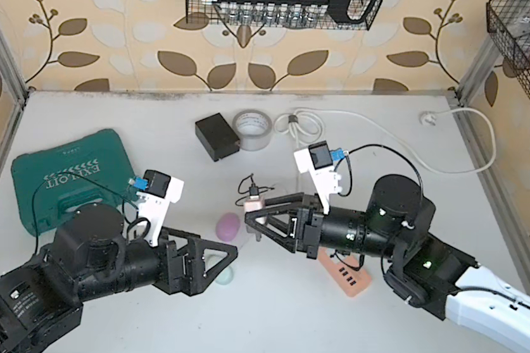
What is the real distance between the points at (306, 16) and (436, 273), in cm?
53.3
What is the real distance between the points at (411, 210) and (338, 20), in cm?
47.9
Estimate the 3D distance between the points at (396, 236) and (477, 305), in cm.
10.7
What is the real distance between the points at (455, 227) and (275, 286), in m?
0.411
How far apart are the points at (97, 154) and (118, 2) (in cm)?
34.7
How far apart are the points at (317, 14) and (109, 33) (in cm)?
50.2
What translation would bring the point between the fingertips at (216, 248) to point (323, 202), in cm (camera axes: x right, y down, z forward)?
13.9, -6.8, -3.7
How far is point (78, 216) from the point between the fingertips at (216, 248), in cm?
22.2
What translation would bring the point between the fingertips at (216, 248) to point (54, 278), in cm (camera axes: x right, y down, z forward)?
-17.9, 0.3, -13.2
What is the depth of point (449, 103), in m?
1.216
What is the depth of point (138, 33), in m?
1.117
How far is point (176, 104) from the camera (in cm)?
121.2
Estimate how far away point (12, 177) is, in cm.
100.4
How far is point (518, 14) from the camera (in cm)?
87.5
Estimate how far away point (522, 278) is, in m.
0.912
